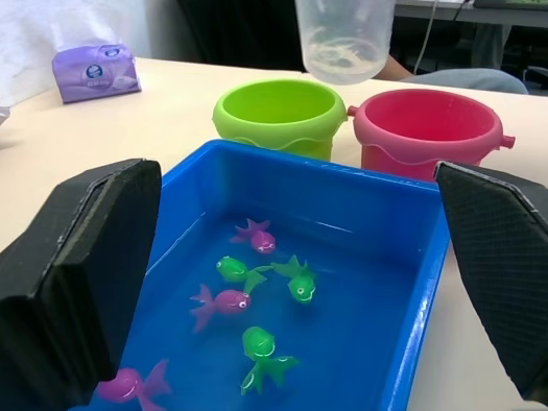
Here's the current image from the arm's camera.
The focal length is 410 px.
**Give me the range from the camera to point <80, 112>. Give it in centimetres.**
61.5 cm.

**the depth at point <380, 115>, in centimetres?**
38.1 cm.

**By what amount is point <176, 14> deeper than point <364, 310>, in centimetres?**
68.7 cm.

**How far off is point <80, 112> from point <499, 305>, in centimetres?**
65.7 cm.

